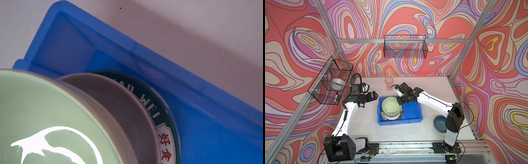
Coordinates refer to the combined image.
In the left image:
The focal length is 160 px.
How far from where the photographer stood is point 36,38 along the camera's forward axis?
19.3 centimetres

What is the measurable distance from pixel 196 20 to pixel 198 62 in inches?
2.37

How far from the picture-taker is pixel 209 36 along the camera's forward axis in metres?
0.243

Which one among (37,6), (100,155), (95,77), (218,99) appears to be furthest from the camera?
(37,6)

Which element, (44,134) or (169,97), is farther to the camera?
(169,97)

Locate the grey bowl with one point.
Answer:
[124,114]

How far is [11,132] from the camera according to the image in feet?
0.384

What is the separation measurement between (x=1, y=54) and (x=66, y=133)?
298 mm

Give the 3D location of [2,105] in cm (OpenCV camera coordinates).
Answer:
(-8.2, 1.5, 10.7)

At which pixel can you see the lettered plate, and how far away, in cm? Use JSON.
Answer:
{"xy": [167, 150], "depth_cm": 18.9}

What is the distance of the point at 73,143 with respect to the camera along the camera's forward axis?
0.394 ft

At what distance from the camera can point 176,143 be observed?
186 mm

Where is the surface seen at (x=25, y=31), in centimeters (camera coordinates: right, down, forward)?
(-19.5, -8.5, 32.5)

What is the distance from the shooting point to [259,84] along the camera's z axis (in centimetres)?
21.6

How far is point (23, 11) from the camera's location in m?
0.333

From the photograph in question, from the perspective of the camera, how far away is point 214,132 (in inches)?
8.38

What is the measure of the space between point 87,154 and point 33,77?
0.218 ft

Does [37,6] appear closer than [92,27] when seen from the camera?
No

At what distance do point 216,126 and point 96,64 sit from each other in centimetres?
20.0
